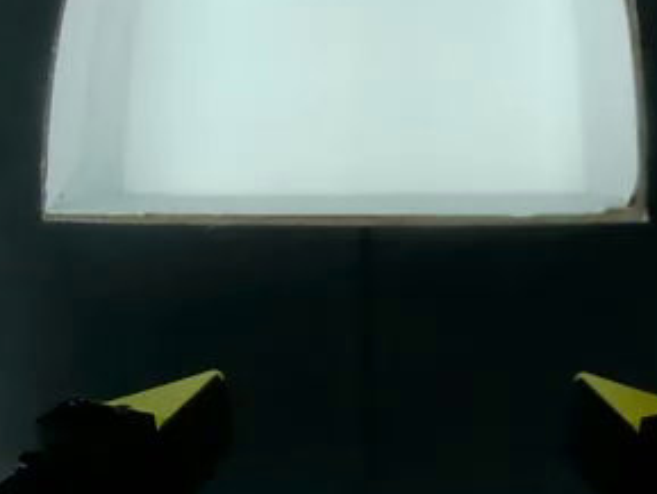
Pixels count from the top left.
<question>From the spot at pixel (187, 358), how far is the spot at pixel (471, 51)? Report lengths in meters. Number only.</question>
<answer>0.334</answer>
<question>How much distance separates the camera from the spot at pixel (114, 237)? Report lengths in meters. Number only.</question>
<answer>0.387</answer>
<question>Give me the depth of the spot at pixel (30, 379). Report lengths in meters. Number only.</question>
<answer>0.422</answer>
<question>What's the distance to the spot at pixel (221, 299) from the camera position? Report lengths in meters. Number only.</question>
<answer>0.374</answer>
<question>What distance separates the spot at pixel (339, 454) from the camera? Report lengths in meters. Number only.</question>
<answer>0.373</answer>
<question>Is the camera closer to the spot at pixel (471, 51) than to the spot at pixel (187, 358)? (yes/no)</question>
<answer>yes</answer>
<question>Report the depth value at the spot at pixel (421, 333). Report lengths in meters. Number only.</question>
<answer>0.352</answer>
<question>Distance, the spot at pixel (421, 333) to the spot at pixel (221, 299)? Report lengths in meters. Number only.</question>
<answer>0.157</answer>
